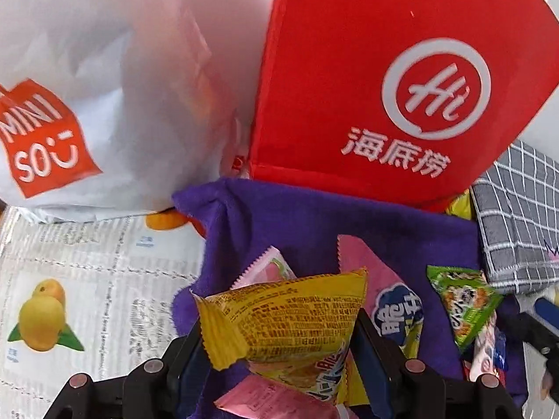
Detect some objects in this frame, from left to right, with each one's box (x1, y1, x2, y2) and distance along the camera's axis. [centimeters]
pink snack bag: [230, 246, 296, 290], 19.0 cm
pink snack bag: [338, 235, 424, 406], 14.4 cm
green snack bag: [427, 266, 503, 352], 20.5 cm

